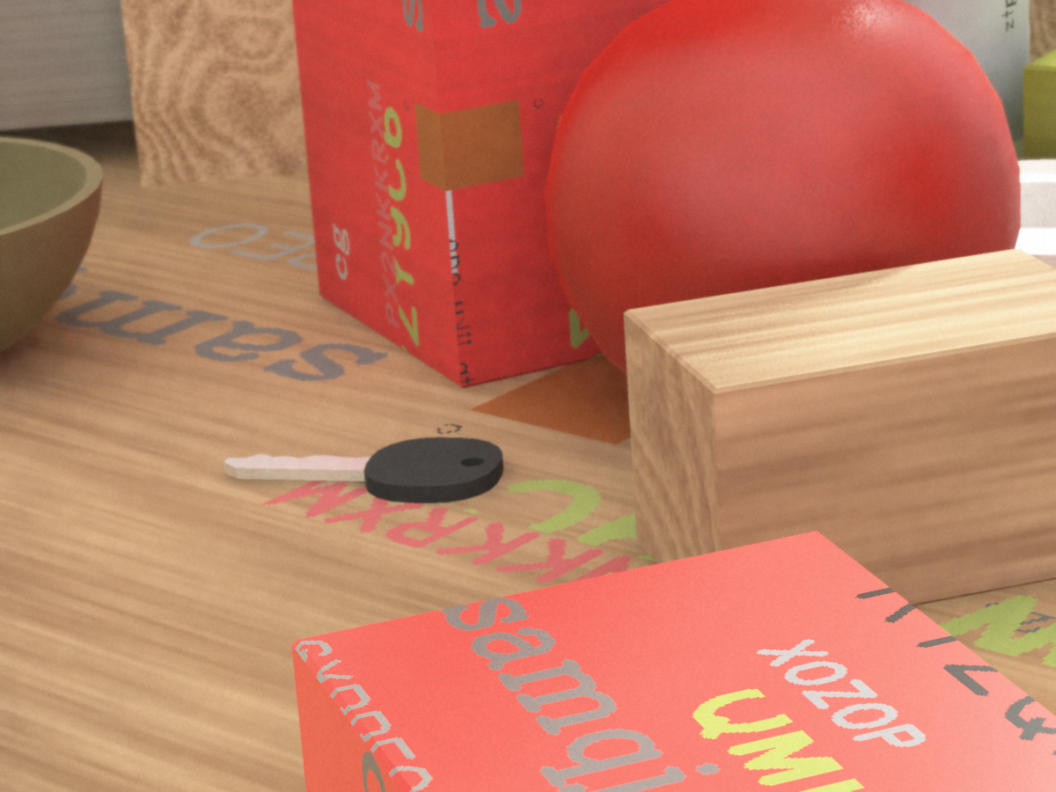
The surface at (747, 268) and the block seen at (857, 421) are 54 millimetres apart.
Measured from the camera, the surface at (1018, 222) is 502 millimetres away.
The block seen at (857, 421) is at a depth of 427 millimetres.
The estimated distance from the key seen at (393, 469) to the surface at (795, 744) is 168 millimetres.
